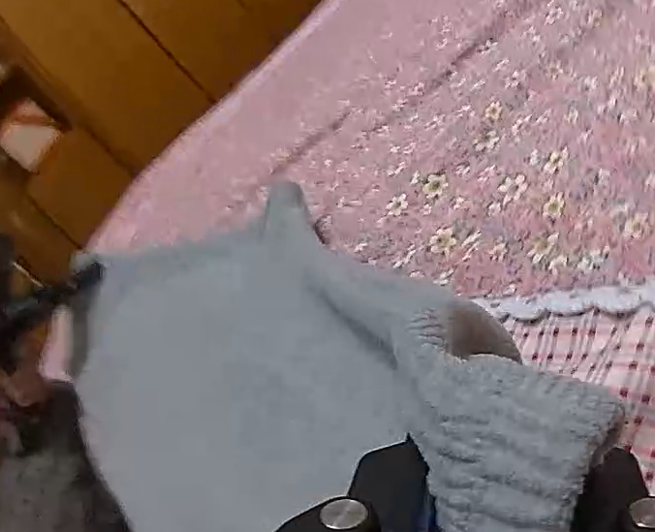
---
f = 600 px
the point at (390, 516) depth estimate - 0.3 ft.
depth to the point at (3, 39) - 7.3 ft.
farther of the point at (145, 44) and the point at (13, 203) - The point at (145, 44).
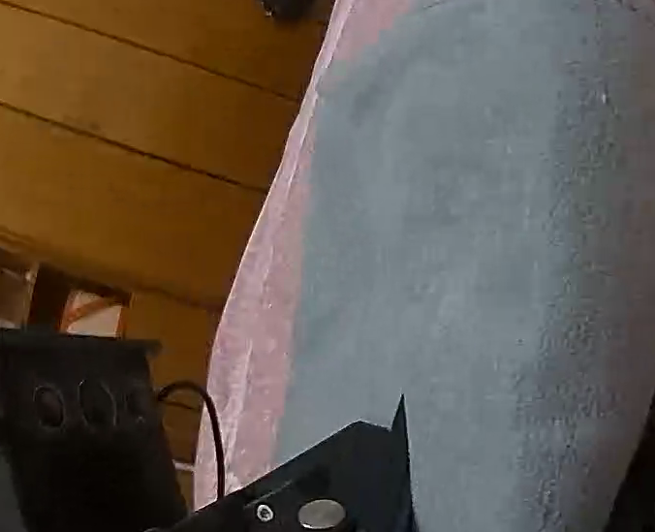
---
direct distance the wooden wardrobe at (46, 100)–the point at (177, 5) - 2.4 ft.
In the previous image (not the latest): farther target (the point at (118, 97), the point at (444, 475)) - The point at (118, 97).
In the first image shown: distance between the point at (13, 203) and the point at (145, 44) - 3.0 ft.
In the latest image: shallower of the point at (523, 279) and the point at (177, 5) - The point at (523, 279).
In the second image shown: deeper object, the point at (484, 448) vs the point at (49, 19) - The point at (49, 19).
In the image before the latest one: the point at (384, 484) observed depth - 0.3 ft.
